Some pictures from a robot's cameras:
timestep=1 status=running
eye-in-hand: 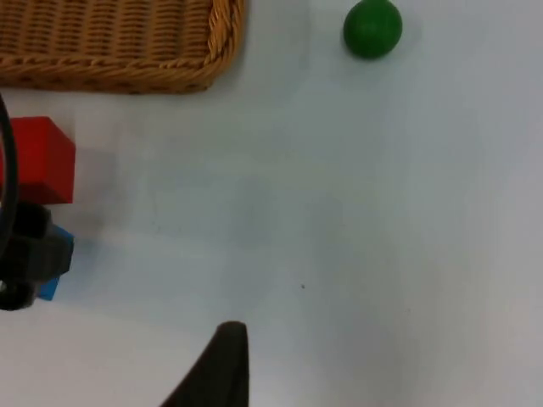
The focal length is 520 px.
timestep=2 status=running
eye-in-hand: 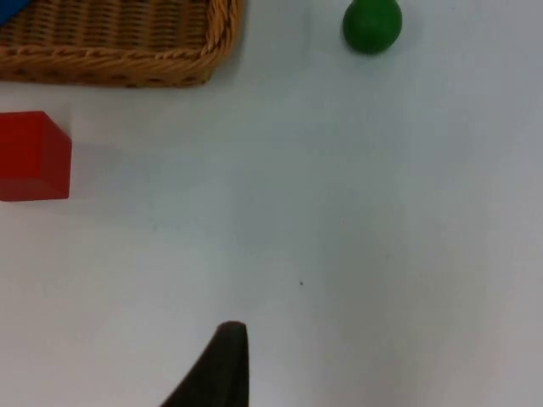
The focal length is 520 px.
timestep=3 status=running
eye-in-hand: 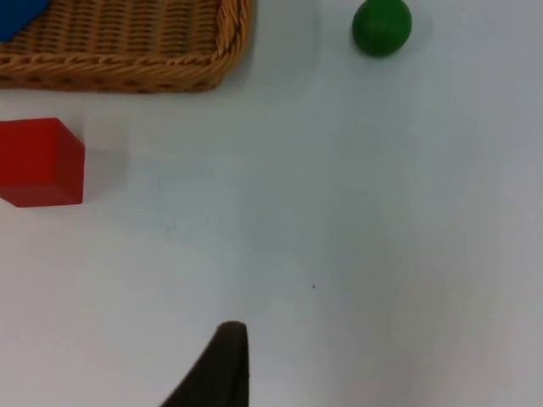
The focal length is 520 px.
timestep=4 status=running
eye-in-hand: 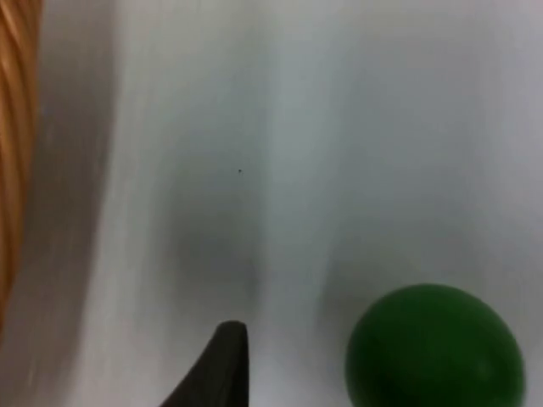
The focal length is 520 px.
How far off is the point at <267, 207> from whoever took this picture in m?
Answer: Its depth is about 0.158 m.
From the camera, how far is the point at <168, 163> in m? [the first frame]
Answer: It's roughly 0.395 m from the lens.
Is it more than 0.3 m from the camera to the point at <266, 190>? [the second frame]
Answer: Yes.
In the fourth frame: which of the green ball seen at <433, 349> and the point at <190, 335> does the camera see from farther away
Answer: the point at <190, 335>
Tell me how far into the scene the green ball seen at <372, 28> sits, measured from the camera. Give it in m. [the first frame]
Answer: The depth is 0.382 m.
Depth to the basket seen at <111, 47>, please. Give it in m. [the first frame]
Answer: Roughly 0.409 m from the viewpoint.
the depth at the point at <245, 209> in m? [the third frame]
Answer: 0.378 m from the camera.
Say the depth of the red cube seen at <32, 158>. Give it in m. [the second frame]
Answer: I'd say 0.337 m.
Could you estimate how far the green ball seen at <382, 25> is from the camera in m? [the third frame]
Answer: 0.377 m.
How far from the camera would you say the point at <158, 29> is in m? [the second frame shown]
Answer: It's 0.406 m away.
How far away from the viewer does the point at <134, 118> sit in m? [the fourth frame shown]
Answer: Its depth is about 0.160 m.
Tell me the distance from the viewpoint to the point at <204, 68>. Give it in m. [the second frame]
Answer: Roughly 0.340 m from the viewpoint.
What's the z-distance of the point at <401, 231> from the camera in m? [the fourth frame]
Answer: 0.158 m from the camera.
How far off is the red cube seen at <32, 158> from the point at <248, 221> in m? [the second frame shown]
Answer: Just about 0.148 m.
